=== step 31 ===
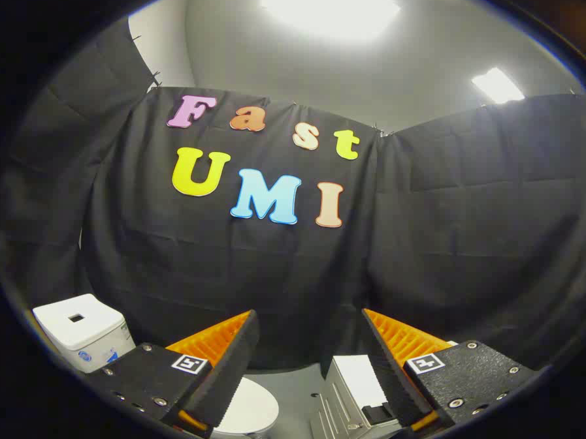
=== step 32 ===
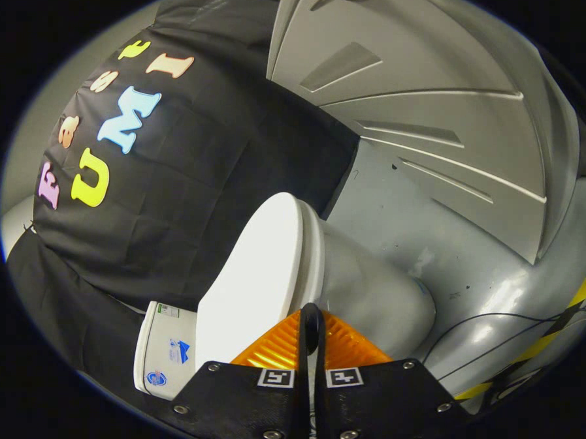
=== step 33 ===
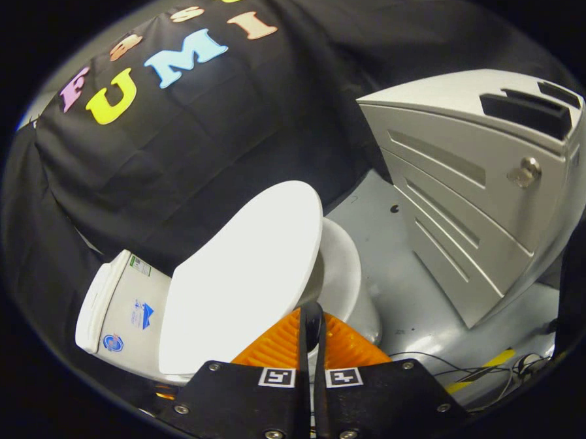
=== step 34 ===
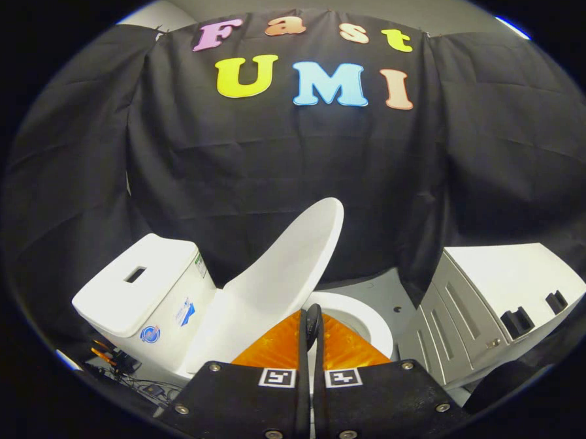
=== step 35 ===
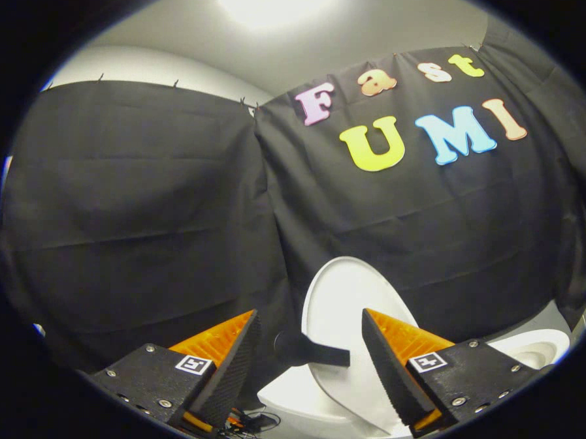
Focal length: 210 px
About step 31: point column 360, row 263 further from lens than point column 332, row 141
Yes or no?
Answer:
no
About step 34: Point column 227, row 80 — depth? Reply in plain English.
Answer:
0.88 m, roughly.
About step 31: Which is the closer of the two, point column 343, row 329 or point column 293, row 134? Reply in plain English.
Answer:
Pretty sure it's point column 343, row 329.
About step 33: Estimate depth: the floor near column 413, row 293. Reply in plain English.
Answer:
0.51 m from the camera.
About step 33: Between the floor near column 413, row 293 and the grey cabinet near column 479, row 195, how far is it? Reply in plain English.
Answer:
About 0.47 m apart.
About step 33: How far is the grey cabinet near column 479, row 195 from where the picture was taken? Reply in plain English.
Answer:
Roughly 0.16 m from the viewpoint.
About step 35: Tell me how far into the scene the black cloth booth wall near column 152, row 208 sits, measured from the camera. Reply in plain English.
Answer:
That's 0.75 m.
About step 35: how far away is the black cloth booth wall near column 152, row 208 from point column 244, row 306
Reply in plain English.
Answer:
Close to 0.63 m.
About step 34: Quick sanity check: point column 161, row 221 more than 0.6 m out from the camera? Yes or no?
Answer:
yes
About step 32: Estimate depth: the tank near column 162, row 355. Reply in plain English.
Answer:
Depth: 0.30 m.
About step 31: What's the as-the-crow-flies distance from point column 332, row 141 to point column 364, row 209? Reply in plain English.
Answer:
Roughly 0.61 m in a straight line.
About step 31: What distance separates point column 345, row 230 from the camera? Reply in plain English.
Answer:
Its depth is about 1.32 m.
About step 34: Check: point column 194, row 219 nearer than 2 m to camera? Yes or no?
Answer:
yes
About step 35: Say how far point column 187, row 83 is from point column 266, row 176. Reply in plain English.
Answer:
Close to 1.29 m.
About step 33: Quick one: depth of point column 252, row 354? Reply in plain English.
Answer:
It's 0.09 m away.
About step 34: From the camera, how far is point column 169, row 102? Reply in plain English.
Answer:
Around 0.86 m.
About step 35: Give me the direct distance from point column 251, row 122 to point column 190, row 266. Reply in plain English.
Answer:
Straight line: 1.27 m.
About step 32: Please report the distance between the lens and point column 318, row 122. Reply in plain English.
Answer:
Around 1.04 m.
